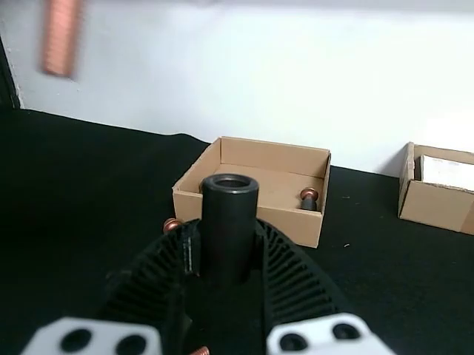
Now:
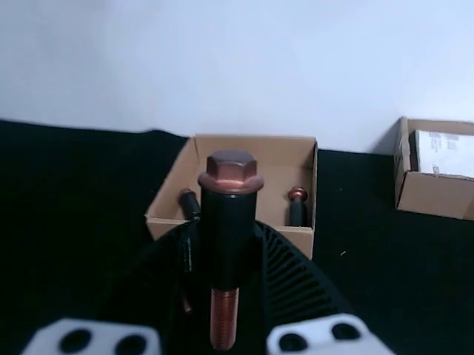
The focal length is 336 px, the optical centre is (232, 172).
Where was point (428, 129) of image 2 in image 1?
[432, 155]
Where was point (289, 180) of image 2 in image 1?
[301, 184]
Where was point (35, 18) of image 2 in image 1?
[97, 23]
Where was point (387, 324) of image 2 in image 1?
[384, 302]
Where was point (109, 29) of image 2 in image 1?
[160, 40]
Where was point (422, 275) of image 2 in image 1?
[419, 269]
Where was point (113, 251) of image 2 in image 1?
[137, 219]
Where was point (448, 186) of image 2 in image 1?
[447, 196]
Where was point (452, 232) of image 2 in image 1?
[449, 240]
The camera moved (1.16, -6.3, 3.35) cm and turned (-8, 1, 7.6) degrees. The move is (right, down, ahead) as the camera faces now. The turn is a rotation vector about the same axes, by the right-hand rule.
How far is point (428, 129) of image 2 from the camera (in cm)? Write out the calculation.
In image 1: (432, 155)
Lens distortion: small
Without the rotation = (432, 155) rotated by (8, -1, -7.6) degrees = (421, 81)
Shift in y = 81 - 129 = -48 px
Pixels from centre = 81 - 172 = -91 px
Depth = (focal length × move down - pixels from centre × move ahead) / shift = (336 × (-6.3) - (-91) × 3.35) / (-48) = (-2116.8 - (-304.85)) / (-48) = -1811.95 / (-48) = 37.7 cm
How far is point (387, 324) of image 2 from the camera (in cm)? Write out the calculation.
In image 1: (384, 302)
Lens distortion: small
Without the rotation = (384, 302) rotated by (8, -1, -7.6) degrees = (383, 230)
Shift in y = 230 - 324 = -94 px
Pixels from centre = 230 - 172 = 58 px
Depth = (focal length × move down - pixels from centre × move ahead) / shift = (336 × (-6.3) - 58 × 3.35) / (-94) = (-2116.8 - 194.3) / (-94) = -2311.1 / (-94) = 24.6 cm
